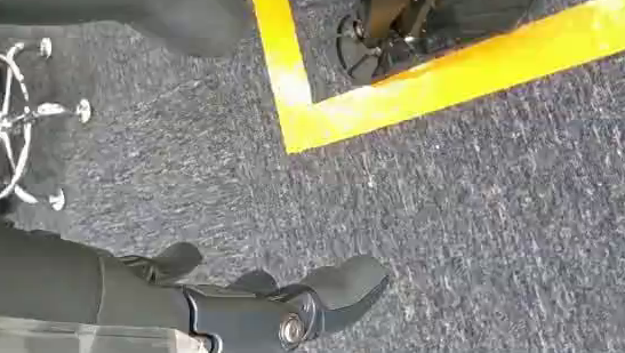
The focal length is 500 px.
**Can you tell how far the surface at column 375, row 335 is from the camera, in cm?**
around 66.6 cm

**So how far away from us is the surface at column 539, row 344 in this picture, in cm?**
around 57.8 cm

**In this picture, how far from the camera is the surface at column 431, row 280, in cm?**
around 63.0 cm

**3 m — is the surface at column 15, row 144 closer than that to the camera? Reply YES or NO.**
YES

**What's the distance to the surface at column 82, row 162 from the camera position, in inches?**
around 37.2 in

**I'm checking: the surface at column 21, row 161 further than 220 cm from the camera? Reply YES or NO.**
NO

